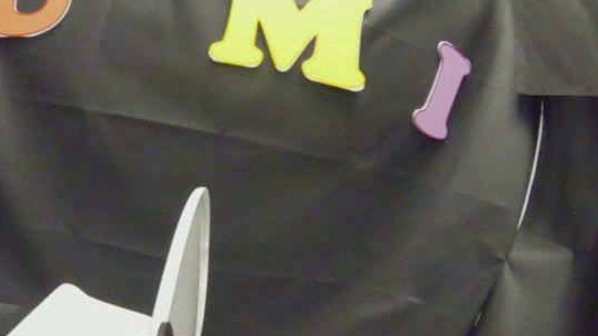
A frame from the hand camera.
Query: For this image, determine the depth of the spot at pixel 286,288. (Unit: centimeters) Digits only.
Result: 100.8
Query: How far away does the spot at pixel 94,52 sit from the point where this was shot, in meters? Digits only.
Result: 0.760
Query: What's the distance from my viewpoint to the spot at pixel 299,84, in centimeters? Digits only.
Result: 89.5
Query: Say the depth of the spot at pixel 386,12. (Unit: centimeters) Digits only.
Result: 91.2
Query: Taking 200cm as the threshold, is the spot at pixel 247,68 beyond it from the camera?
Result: No
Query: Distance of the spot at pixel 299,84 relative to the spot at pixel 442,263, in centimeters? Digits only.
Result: 75.9
